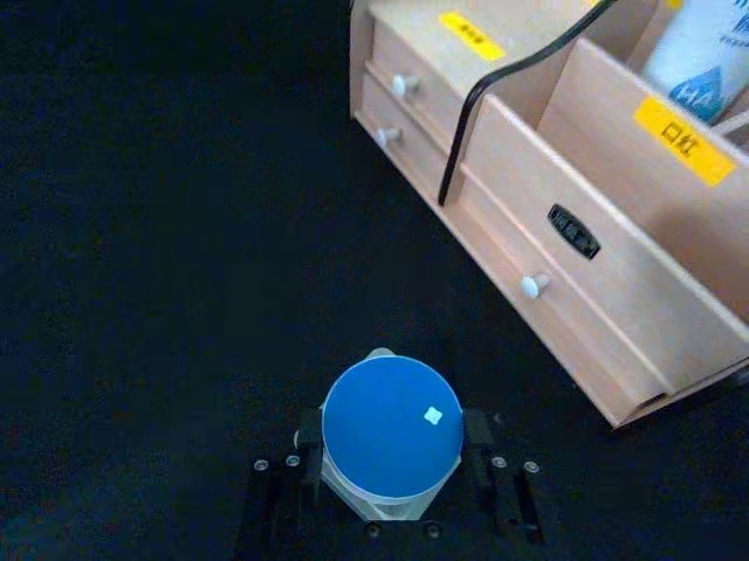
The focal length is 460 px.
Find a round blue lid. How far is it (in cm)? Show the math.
Location: (391, 411)
Endpoints: (392, 357), (392, 497)
Size in pixels = 497 - 357 = 140 px
Real size ~ 4.5 cm
Depth = focal length * real size / size in pixels = 460 * 4.5 / 140 = 14.8 cm
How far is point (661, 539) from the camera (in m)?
0.21
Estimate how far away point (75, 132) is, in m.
0.32
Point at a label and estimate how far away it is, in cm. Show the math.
Location: (667, 127)
Endpoints: (641, 104), (724, 177)
Size in pixels = sqrt((724 - 641)**2 + (177 - 104)**2) = 111 px
Real size ~ 5.0 cm
Depth = focal length * real size / size in pixels = 460 * 5.0 / 111 = 20.7 cm
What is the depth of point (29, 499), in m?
0.20
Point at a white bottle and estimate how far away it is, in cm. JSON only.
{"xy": [698, 64], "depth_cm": 20.4}
